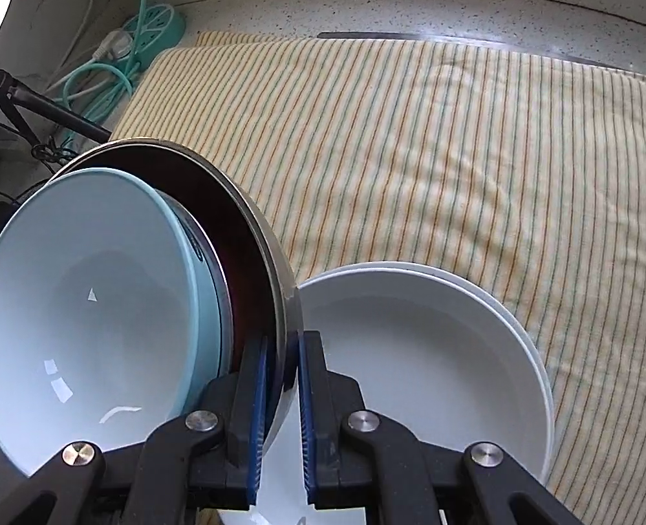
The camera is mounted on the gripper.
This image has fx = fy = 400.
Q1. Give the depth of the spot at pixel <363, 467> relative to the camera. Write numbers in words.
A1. seven centimetres

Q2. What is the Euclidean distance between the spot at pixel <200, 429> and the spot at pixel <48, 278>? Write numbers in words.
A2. ten centimetres

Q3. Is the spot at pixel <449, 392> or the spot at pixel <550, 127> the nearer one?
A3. the spot at pixel <449, 392>

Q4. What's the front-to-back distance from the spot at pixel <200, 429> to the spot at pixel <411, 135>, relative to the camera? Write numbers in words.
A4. twenty centimetres

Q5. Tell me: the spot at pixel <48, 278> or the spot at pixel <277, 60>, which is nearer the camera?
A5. the spot at pixel <48, 278>

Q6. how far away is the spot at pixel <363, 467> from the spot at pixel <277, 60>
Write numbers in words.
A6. thirty-six centimetres

